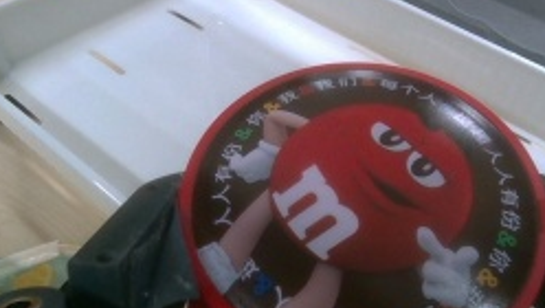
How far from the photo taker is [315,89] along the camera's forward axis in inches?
3.79

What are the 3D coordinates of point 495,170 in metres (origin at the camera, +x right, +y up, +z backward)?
(0.040, -0.003, -0.082)

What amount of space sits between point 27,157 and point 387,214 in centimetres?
28.0

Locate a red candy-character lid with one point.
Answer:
[368, 236]

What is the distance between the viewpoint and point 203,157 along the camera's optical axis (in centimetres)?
8.9

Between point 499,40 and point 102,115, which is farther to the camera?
point 499,40

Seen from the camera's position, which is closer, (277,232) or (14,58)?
(277,232)

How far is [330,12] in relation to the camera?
0.319 metres

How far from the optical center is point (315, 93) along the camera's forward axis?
9.5cm

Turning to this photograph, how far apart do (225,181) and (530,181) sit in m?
0.054

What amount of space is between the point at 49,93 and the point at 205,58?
91mm

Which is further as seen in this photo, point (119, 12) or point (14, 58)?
point (119, 12)

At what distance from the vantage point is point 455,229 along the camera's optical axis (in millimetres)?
76

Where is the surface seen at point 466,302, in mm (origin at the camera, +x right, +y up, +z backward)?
(30, -23, -70)

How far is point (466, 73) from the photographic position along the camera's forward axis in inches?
10.78

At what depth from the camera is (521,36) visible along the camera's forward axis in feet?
4.597

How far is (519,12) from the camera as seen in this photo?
58.43 inches

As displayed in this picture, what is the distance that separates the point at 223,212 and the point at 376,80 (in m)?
0.042
